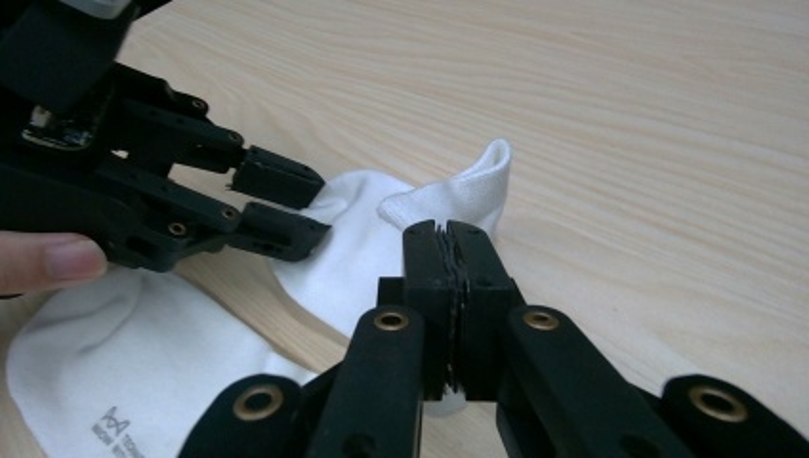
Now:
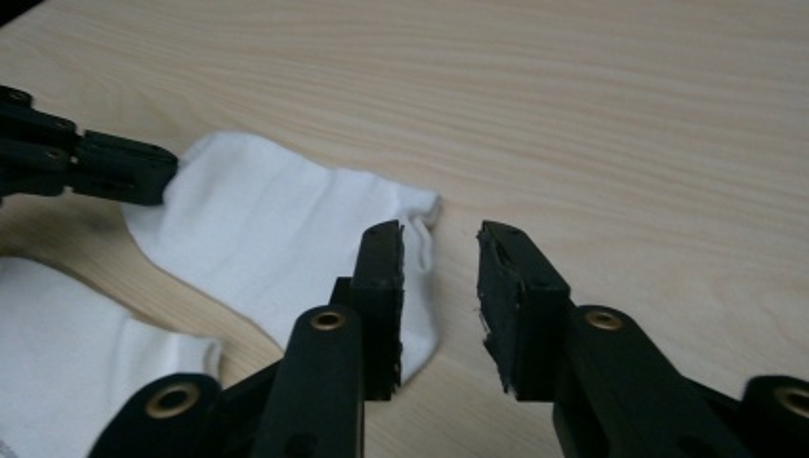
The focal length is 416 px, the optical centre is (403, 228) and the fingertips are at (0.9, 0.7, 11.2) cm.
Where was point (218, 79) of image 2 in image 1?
[341, 103]
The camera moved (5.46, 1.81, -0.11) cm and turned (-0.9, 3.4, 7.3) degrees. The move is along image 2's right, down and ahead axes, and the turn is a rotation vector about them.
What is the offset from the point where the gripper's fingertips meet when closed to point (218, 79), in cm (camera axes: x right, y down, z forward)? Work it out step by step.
In image 1: (341, 103)
Lens distortion: small
Without the rotation = (341, 103) rotated by (0.9, -3.4, -7.3) degrees = (299, 105)
Parallax in x = 299 - 218 = 81 px
Pixels from centre = 299 - 403 = -104 px
Depth = (focal length * move right - pixels from centre * move ahead) / parallax = (416 * 5.46 - (-104) * (-0.11)) / 81 = (2271.36 - 11.44) / 81 = 2259.92 / 81 = 27.9 cm
Right of the camera = (x - centre x) * depth / focal length = (218 - 403) * 27.9 / 416 = -12.4 cm
Down from the camera = (y - centre y) * depth / focal length = (79 - 228) * 27.9 / 416 = -10.0 cm
Offset = (right, down, depth) - fingertips = (-12.4, -10.0, 27.9) - (0.9, 0.7, 11.2) = (-13.3, -10.7, 16.7) cm
Between the fingers? no
